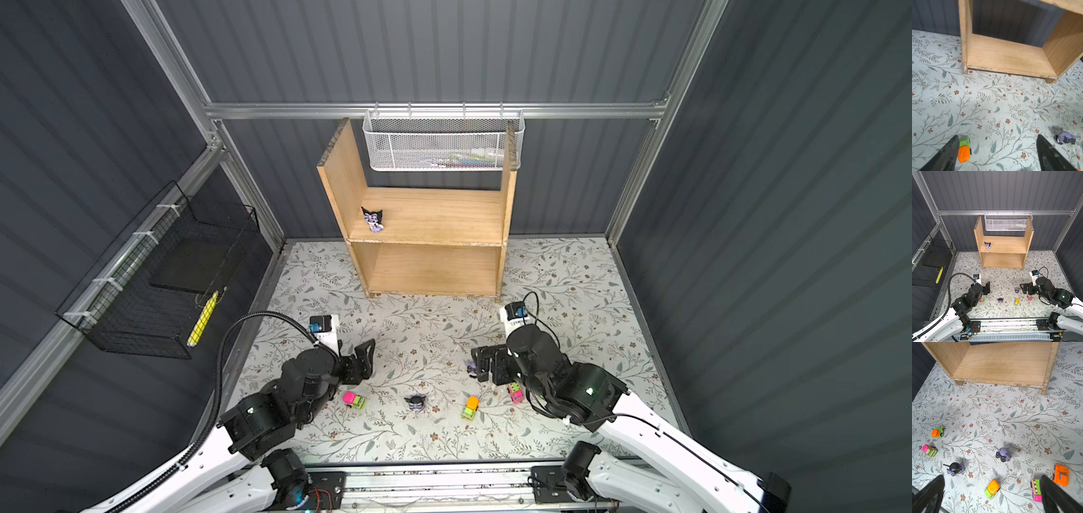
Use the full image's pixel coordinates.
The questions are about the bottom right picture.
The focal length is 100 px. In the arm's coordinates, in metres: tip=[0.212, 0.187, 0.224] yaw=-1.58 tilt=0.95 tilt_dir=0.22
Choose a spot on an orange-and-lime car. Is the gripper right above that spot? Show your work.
Orange-and-lime car: pixel (992, 488)
Spot straight below the gripper: (1013, 476)
Gap right in the picture ~ -0.055 m
Gap up in the picture ~ -0.028 m
Picture right, in the arm's axes = (cos(yaw), sin(yaw)) = (cos(-1.58), sin(-1.58)) = (-0.009, -1.000)
Picture up, in the arm's axes = (-sin(yaw), cos(yaw)) = (1.000, -0.009)
Move = gap right * picture right + gap up * picture up = -0.055 * (-0.009, -1.000) + (-0.028) * (1.000, -0.009) = (-0.028, 0.055) m
Target = tip + move = (0.212, 0.187) + (-0.028, 0.055) = (0.184, 0.242) m
Distance to move = sqrt((-0.028)**2 + 0.055**2) = 0.062 m
Lined up (within 0.02 m)? 0.062 >= 0.02, so no
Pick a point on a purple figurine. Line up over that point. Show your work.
Purple figurine: pixel (1002, 454)
Spot straight below the gripper: (1013, 476)
Gap right in the picture ~ -0.018 m
Gap up in the picture ~ 0.050 m
Picture right, in the arm's axes = (cos(yaw), sin(yaw)) = (cos(-1.58), sin(-1.58)) = (-0.009, -1.000)
Picture up, in the arm's axes = (-sin(yaw), cos(yaw)) = (1.000, -0.009)
Move = gap right * picture right + gap up * picture up = -0.018 * (-0.009, -1.000) + 0.050 * (1.000, -0.009) = (0.050, 0.018) m
Target = tip + move = (0.212, 0.187) + (0.050, 0.018) = (0.262, 0.205) m
Distance to move = sqrt(0.050**2 + 0.018**2) = 0.053 m
Lined up before moving (within 0.02 m)? 0.053 >= 0.02, so no
